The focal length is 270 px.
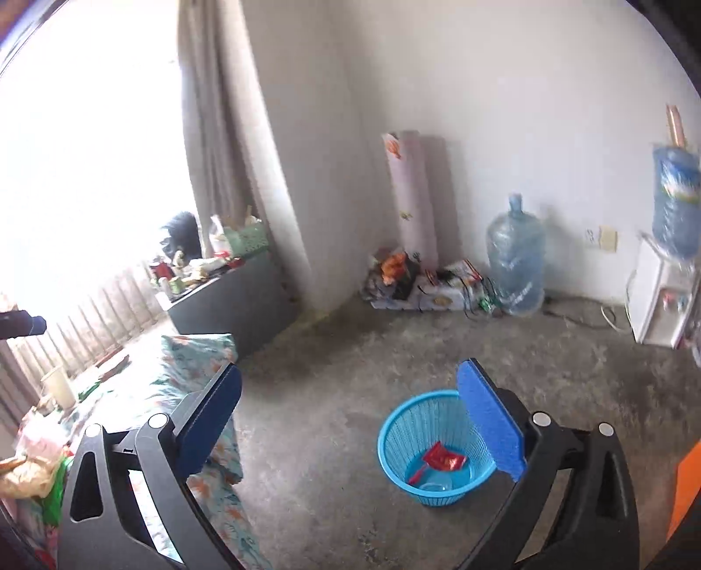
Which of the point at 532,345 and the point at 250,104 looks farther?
the point at 250,104

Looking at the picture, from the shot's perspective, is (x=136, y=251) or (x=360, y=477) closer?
(x=360, y=477)

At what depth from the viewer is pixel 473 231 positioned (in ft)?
4.031

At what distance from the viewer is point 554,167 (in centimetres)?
79.7

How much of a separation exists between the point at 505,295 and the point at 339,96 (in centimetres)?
132.0

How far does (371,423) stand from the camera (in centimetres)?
75.5

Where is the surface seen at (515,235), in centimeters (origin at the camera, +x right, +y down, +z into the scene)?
(64.9, -21.4, 88.6)

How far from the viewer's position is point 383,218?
1596 mm

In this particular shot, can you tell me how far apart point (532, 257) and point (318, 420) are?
3.308 feet

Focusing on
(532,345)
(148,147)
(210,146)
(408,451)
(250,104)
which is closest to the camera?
(408,451)

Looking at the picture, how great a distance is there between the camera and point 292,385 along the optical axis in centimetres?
99.1

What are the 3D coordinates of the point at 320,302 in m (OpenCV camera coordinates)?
(-0.138, 0.061, 1.380)

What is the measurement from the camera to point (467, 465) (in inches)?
20.70

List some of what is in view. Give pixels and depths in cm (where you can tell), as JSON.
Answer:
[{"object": "clear plastic cup", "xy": [432, 487]}, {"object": "red foil wrapper", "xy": [445, 458], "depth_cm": 55.9}, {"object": "large clear water bottle", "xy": [517, 263]}, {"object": "grey concrete floor", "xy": [316, 439], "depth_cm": 74.6}, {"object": "rolled pale mat", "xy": [412, 197], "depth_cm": 117.3}, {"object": "round blue plastic mesh basket", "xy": [421, 421]}]

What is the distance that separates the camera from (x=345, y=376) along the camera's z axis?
97.1 centimetres

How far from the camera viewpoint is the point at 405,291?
1.165m

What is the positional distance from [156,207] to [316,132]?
5.317 feet

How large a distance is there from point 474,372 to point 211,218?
1.466 meters
